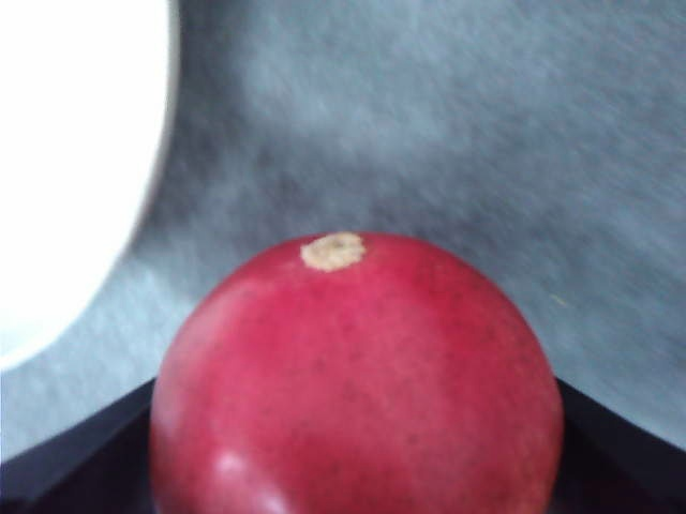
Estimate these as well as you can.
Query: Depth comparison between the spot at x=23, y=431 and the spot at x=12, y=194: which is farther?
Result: The spot at x=23, y=431
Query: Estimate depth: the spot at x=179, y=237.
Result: Roughly 13.8 centimetres
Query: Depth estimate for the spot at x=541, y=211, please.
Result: Roughly 11.6 centimetres
